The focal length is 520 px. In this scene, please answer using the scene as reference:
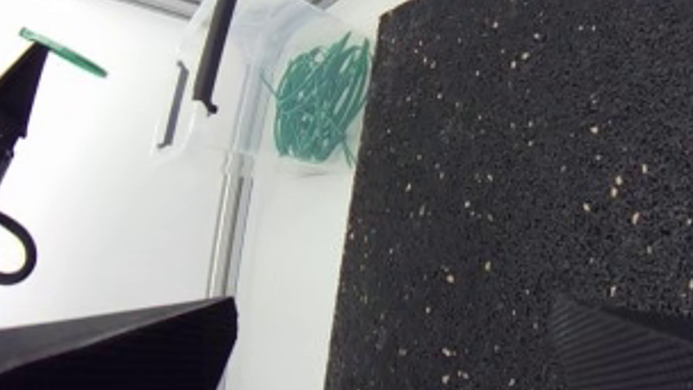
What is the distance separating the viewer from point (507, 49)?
0.333 m

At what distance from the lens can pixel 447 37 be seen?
397 millimetres

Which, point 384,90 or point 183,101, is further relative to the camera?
point 183,101

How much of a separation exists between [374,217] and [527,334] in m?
0.194

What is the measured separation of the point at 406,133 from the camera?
426 mm

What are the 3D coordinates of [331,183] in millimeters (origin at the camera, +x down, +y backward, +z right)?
(-12, -555, -16)

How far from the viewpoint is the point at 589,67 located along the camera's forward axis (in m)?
0.268

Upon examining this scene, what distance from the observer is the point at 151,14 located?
2.507 feet

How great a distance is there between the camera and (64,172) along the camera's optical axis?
0.700 m

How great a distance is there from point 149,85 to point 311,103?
1.327 ft

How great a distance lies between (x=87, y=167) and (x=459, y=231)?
0.602 m

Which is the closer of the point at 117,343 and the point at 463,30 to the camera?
the point at 117,343

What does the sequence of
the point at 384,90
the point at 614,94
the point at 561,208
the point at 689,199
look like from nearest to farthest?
the point at 689,199 < the point at 614,94 < the point at 561,208 < the point at 384,90

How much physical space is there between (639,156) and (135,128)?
711mm

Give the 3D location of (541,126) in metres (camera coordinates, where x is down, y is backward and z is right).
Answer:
(-0.041, -0.296, 0.117)

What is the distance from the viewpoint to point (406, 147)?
16.61 inches

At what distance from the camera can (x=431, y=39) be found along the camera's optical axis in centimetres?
41.8

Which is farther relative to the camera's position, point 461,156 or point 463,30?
point 463,30

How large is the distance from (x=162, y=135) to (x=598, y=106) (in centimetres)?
54.1

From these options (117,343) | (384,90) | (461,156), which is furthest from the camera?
(384,90)

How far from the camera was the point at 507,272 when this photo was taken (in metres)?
0.300

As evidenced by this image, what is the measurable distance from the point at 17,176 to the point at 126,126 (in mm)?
192

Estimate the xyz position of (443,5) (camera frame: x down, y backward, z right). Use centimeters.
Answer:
(-16.0, -41.1, 8.0)
